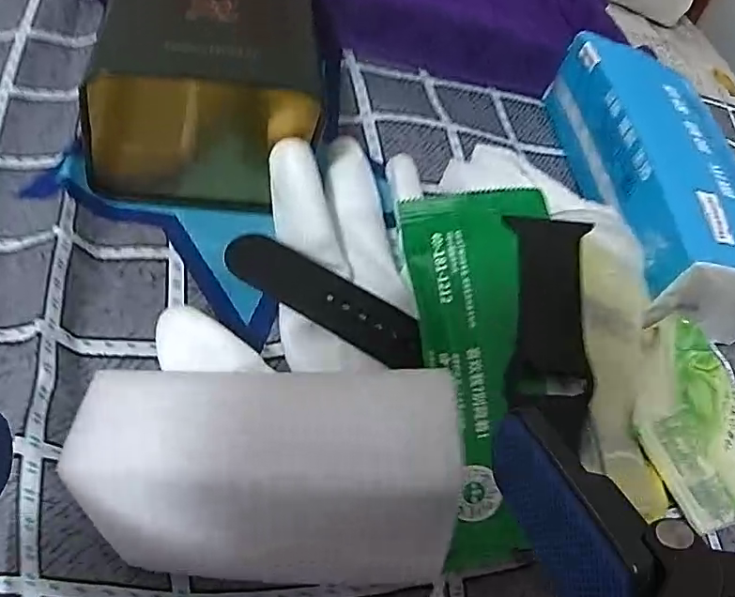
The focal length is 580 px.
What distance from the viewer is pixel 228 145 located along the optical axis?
0.19m

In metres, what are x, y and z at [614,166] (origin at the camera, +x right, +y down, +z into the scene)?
(0.123, -0.060, 0.258)

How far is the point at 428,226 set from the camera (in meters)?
0.20

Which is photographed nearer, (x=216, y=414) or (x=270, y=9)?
(x=216, y=414)

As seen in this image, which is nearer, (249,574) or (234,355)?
(249,574)

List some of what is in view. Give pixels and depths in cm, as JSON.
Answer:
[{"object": "green wipes pack", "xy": [460, 328], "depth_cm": 18.1}, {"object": "white foam block", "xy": [263, 468], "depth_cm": 10.9}, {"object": "black strap", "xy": [319, 299], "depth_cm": 18.9}, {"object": "dark tin", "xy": [206, 55], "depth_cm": 16.6}]

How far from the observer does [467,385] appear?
17.2cm

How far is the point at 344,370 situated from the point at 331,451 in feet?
0.23

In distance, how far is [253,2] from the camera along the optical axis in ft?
0.62

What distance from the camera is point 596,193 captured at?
274 mm

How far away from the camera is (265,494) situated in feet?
0.36

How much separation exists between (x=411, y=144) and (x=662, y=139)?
0.403 feet

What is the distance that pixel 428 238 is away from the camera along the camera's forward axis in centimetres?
20.0

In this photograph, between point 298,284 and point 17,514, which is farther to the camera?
point 298,284

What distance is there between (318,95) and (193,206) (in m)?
0.07

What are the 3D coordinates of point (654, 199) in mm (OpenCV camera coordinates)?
(128, -39, 228)

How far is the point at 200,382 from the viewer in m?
0.12

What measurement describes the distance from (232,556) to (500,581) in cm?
9.8
